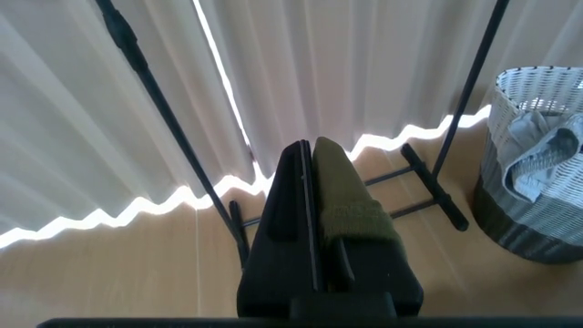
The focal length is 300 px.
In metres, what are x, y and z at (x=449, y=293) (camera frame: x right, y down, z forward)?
(0.490, 0.398, 0.884)

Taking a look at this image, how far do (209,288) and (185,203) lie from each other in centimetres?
37.8

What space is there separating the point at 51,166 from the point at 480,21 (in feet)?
4.754

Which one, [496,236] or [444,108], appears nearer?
[496,236]

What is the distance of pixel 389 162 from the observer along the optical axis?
3.952ft

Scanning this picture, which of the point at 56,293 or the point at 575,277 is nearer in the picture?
the point at 575,277

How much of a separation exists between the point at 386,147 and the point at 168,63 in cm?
88.2

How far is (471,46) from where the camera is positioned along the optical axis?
0.964 m

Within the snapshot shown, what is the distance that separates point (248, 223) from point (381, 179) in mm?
541

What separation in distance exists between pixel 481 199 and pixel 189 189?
1.064 meters

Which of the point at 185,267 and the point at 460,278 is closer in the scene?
the point at 460,278

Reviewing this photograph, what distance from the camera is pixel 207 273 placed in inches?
40.71

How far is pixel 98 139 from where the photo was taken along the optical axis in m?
0.950

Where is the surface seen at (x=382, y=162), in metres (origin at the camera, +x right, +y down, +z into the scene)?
(0.387, 0.000, 1.210)

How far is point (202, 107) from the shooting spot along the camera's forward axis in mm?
958

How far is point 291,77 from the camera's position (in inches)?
35.26

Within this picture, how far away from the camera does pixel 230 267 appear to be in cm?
103.5

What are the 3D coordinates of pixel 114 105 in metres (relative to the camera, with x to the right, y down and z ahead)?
(-0.509, -0.168, 0.868)

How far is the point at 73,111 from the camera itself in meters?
0.858

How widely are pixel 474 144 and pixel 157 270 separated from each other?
1.319 meters

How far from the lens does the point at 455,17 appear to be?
0.866 m
